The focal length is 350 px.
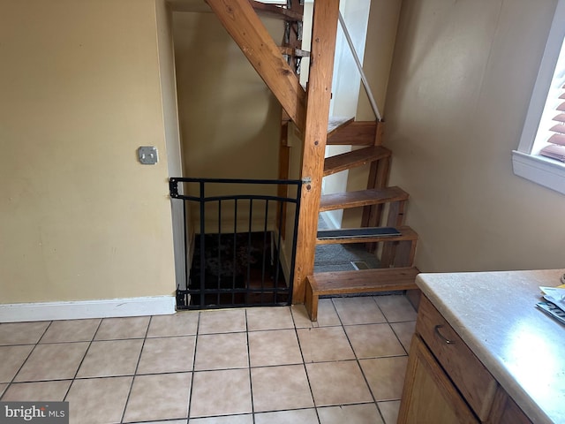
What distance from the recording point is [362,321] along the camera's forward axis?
2221mm

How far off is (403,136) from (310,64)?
3.51 ft

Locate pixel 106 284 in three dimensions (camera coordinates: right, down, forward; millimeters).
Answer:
(-1044, 432, 2104)

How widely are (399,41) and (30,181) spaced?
2.60 meters

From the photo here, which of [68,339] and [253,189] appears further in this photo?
[253,189]

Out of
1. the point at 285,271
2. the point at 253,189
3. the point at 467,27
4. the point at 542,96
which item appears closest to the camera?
the point at 542,96

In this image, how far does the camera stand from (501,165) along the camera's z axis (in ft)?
5.59

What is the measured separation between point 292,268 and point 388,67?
69.6 inches

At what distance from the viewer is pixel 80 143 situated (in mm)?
1817

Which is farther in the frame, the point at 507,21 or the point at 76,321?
the point at 76,321

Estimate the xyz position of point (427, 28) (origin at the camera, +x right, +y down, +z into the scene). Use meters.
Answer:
(0.95, -1.19, 2.31)

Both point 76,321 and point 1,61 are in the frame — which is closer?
point 1,61

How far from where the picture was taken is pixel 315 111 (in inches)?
76.9

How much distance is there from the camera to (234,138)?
360cm

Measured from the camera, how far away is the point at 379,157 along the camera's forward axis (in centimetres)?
273

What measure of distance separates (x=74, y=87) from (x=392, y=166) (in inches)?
85.6

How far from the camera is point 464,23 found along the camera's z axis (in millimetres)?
1972

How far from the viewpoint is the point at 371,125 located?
114 inches

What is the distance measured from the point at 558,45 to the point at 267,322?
6.35ft

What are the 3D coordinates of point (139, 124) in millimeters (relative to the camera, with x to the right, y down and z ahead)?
(-734, -448, 1826)

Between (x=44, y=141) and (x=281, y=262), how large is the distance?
224 cm

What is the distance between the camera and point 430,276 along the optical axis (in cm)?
113

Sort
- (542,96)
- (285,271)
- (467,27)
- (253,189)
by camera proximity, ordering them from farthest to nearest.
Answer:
(253,189) > (285,271) > (467,27) > (542,96)
